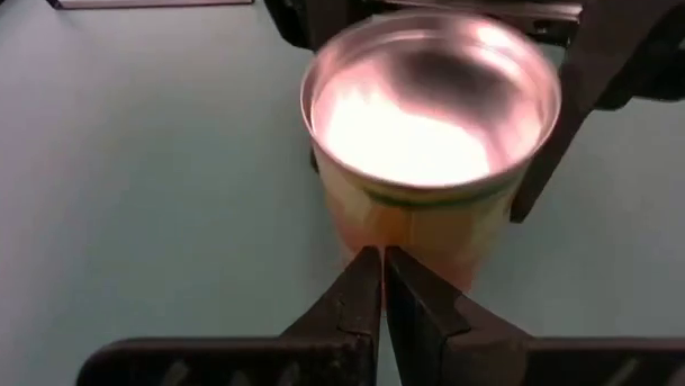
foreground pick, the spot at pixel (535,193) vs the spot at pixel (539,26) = the spot at pixel (535,193)
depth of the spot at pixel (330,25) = 0.14 metres
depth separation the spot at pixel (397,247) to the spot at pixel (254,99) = 0.15 metres
